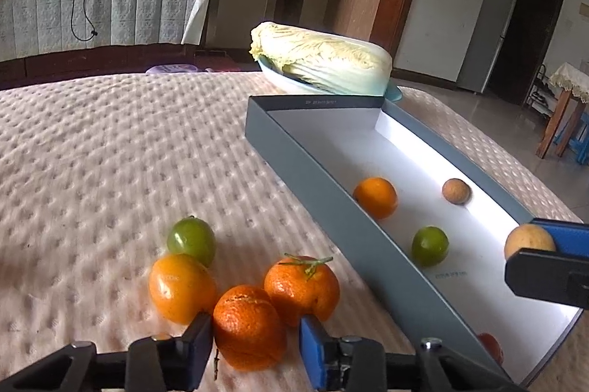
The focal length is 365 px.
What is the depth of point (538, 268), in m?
0.099
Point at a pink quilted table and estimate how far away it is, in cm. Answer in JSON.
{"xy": [88, 151], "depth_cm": 27.7}
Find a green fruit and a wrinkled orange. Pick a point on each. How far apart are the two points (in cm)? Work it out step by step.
Green fruit: pixel (191, 240), depth ~ 19.2 cm
Wrinkled orange: pixel (250, 327), depth ~ 14.5 cm
Offset in the image plane ~ 4.7 cm
Depth offset = 19.2 - 14.5 = 4.7 cm
Straight-line distance = sqrt(offset in the image plane**2 + depth offset**2) = sqrt(4.7**2 + 4.7**2) = 6.6 cm
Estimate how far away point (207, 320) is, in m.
0.139
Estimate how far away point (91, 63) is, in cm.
137.6
